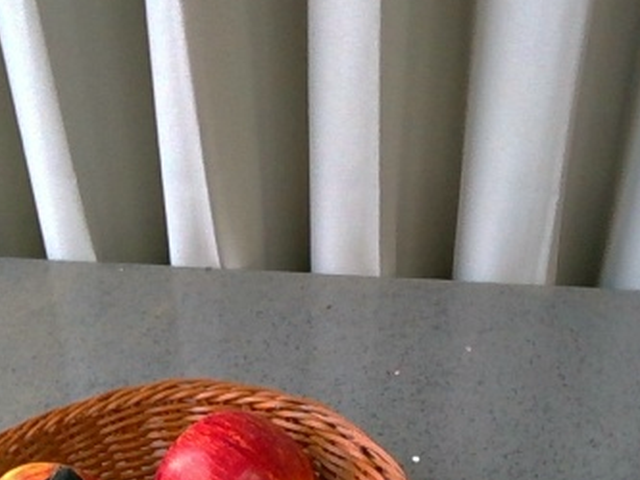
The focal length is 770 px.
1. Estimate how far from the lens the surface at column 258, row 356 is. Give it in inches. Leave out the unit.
22.7
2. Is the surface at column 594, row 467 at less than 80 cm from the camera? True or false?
true
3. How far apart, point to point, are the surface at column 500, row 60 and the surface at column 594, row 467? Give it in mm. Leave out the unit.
317
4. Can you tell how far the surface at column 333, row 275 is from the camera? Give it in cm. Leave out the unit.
70.4
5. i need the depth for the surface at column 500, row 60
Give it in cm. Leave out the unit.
60.9
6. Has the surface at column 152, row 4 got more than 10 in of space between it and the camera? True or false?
true
